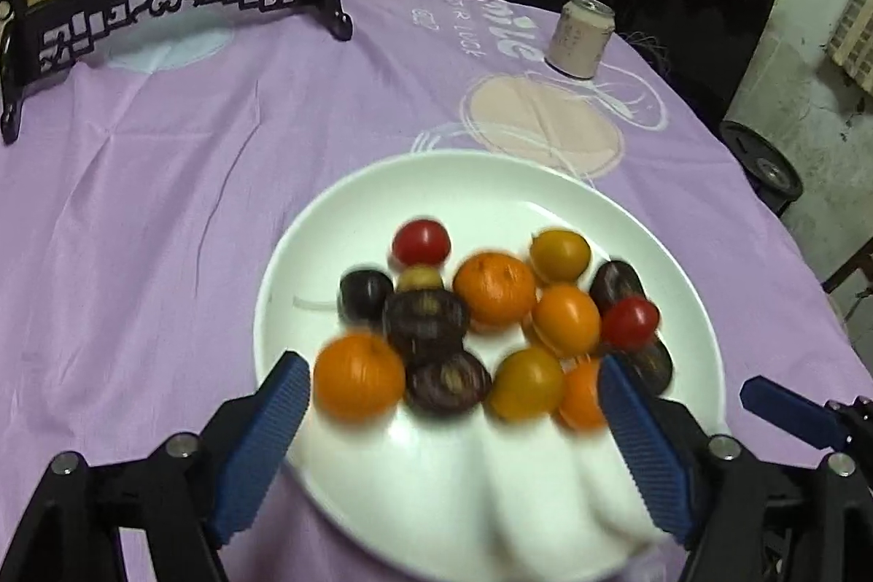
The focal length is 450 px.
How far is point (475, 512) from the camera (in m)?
0.178
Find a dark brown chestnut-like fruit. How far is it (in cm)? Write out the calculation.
Location: (424, 325)
Endpoints: (384, 329), (469, 320)
Span in pixels = √((469 - 384)² + (329 - 320)²) = 85 px
True span ≈ 4.0 cm
Depth = focal length · true span / span in pixels = 450 · 4.0 / 85 = 21.2 cm
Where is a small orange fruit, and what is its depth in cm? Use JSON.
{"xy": [360, 378], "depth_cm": 17.4}
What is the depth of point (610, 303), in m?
0.241
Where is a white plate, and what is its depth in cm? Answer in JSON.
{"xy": [478, 502], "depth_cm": 18.1}
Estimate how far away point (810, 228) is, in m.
1.176
